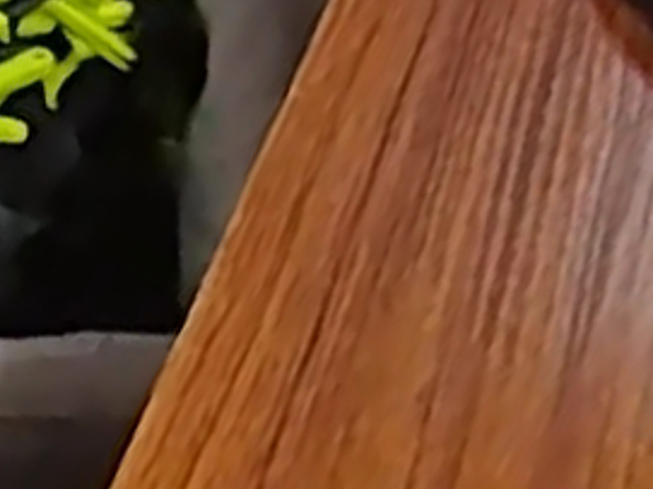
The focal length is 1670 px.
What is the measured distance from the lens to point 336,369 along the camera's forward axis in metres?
0.399

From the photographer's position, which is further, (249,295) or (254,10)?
(254,10)

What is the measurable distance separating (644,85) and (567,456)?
0.146m

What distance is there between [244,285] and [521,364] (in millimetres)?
71

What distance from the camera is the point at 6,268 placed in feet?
2.581

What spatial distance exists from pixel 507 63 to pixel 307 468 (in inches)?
6.29

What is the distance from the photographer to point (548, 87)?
0.483 meters

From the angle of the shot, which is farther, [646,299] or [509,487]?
[646,299]

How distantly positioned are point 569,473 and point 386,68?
142mm

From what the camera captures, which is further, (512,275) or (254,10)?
(254,10)

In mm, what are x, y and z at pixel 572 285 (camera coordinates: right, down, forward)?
(63, 11, 434)

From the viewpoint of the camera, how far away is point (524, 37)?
1.621ft

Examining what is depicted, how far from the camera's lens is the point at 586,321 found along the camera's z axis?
0.428 metres

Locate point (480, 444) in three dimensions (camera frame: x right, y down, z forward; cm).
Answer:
(3.6, 4.7, 39.4)

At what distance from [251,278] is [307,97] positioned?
71 millimetres

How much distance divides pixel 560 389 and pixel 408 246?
53 millimetres

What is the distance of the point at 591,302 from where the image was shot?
0.432m

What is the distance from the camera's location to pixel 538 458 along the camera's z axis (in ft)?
1.285

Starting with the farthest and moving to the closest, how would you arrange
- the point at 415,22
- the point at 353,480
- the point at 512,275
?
the point at 415,22 > the point at 512,275 > the point at 353,480

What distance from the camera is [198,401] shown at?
1.267 ft

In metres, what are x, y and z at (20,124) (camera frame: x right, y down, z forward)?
(-0.141, -0.056, 0.761)

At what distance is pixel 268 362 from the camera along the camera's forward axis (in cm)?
39.9

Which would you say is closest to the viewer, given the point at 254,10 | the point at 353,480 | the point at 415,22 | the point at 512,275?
the point at 353,480
